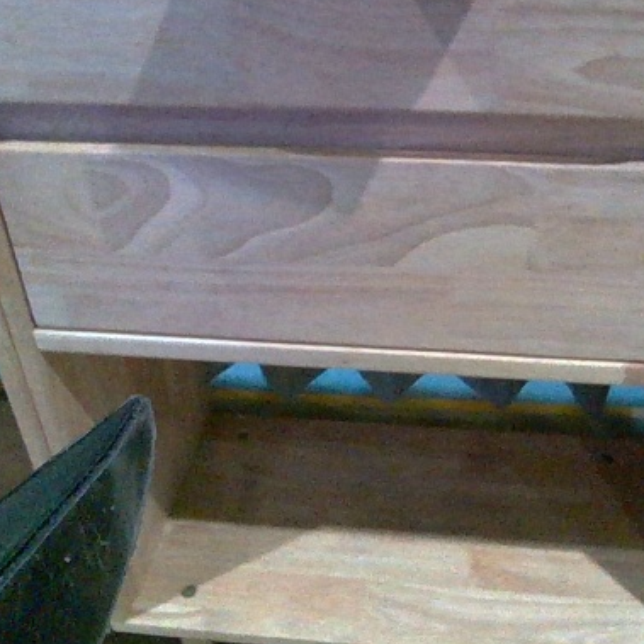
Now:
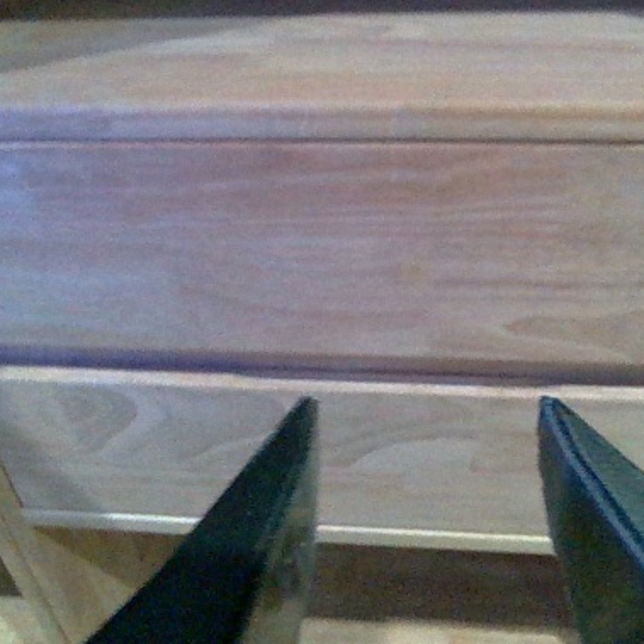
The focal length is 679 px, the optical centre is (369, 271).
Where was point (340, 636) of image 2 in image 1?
[353, 548]
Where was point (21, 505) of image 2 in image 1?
[33, 324]
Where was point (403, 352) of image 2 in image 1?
[465, 106]
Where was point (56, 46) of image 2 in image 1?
out of view
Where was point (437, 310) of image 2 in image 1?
[506, 47]
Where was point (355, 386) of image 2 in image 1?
[409, 157]
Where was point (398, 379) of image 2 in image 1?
[455, 150]
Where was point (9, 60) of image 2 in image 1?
out of view
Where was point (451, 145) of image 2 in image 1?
out of view
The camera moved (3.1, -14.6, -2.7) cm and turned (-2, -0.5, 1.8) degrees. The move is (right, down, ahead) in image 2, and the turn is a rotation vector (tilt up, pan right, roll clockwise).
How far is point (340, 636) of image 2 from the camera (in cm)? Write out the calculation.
Same point in image 1: (353, 548)
Lens distortion: small
With the camera's turn undone = (353, 548) rotated by (2, 0.5, -1.8) degrees = (367, 521)
Shift in y = 521 − 636 = -115 px
Pixels from centre = 521 − 271 = 250 px
Depth = (focal length × move down − pixels from centre × move ahead) / shift = (679 × (-14.6) − 250 × (-2.7)) / (-115) = (-9913.4 − (-675)) / (-115) = -9238.4 / (-115) = 80.3 cm
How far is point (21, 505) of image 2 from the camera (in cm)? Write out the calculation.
Same point in image 1: (33, 324)
Lens distortion: small
With the camera's turn undone = (33, 324) rotated by (2, 0.5, -1.8) degrees = (43, 310)
Shift in y = 310 − 505 = -195 px
Pixels from centre = 310 − 271 = 39 px
Depth = (focal length × move down − pixels from centre × move ahead) / shift = (679 × (-14.6) − 39 × (-2.7)) / (-195) = (-9913.4 − (-105.3)) / (-195) = -9808.1 / (-195) = 50.3 cm
